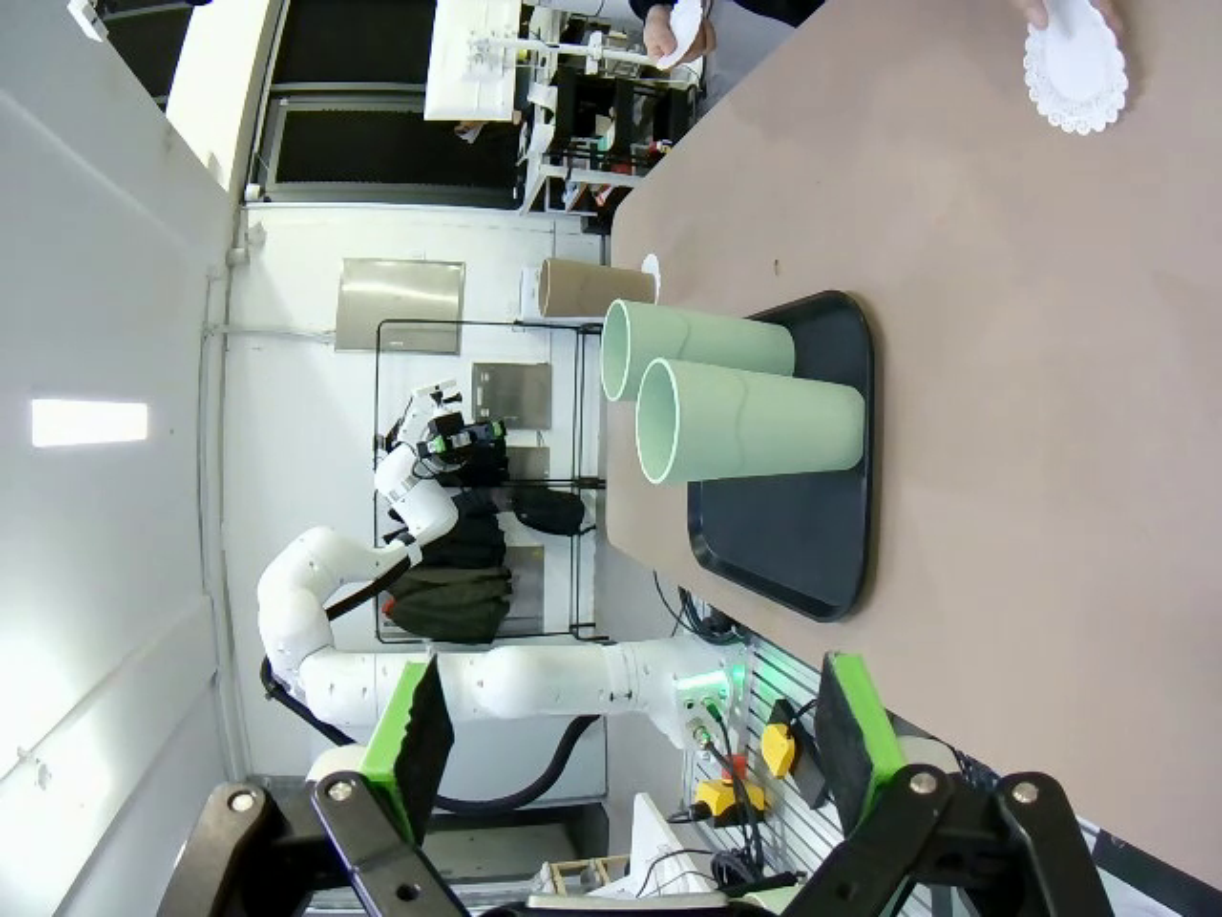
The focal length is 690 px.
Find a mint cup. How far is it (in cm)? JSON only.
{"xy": [711, 421], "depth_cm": 44.4}
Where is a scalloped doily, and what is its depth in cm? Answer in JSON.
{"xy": [1072, 62], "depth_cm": 27.3}
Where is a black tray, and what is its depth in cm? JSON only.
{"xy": [787, 535], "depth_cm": 61.3}
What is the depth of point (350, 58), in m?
3.886
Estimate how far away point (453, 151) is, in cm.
421.3
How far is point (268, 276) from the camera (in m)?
3.854
